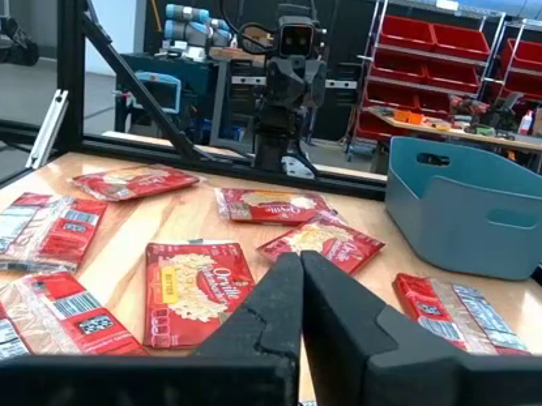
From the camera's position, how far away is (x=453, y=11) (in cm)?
392.4

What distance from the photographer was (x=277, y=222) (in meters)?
0.580

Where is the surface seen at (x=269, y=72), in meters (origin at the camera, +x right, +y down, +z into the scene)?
(-0.003, -0.169, 0.543)

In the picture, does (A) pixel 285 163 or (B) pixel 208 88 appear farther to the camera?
(B) pixel 208 88

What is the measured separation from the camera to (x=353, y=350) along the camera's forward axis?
2.53 inches

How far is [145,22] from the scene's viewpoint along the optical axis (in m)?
4.083

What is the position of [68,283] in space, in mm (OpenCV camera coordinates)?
(-176, 70, 360)

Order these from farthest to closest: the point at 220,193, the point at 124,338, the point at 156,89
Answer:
the point at 156,89 → the point at 220,193 → the point at 124,338

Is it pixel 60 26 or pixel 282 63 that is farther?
pixel 60 26

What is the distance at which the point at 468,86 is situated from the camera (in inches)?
144.27

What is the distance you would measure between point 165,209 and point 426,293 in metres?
0.341

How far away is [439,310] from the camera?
425 millimetres

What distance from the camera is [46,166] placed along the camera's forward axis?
0.647 metres

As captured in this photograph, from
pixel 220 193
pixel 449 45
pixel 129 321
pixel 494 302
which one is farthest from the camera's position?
pixel 449 45

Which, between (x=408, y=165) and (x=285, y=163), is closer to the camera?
(x=408, y=165)

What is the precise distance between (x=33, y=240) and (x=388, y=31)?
3844 millimetres

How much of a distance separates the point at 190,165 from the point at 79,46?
10.38 inches

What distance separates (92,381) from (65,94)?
0.753 m

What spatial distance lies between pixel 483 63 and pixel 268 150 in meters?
3.620

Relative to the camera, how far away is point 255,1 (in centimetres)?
382.1

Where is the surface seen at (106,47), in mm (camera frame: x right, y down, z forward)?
(-267, -251, 666)

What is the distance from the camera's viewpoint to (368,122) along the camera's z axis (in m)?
3.816

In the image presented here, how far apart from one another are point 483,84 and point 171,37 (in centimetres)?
287.0
